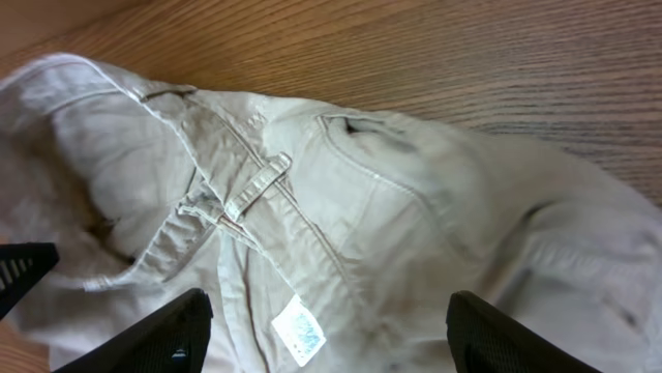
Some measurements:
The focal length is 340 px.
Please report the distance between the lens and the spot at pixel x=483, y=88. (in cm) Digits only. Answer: 20
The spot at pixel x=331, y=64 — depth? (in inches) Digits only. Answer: 9
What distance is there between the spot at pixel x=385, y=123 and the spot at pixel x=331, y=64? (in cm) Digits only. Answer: 6
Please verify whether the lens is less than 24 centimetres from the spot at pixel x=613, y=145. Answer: yes
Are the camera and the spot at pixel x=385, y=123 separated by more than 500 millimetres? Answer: no
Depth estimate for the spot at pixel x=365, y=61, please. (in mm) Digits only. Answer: 228
